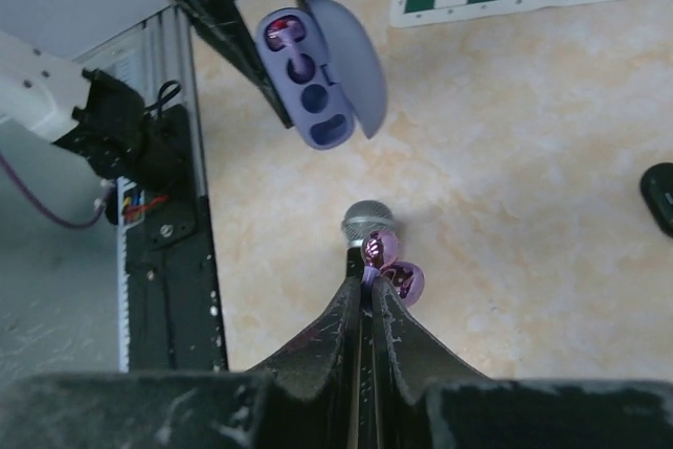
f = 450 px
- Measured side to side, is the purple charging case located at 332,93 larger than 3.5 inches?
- no
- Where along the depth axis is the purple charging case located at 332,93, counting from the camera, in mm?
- 201 millimetres
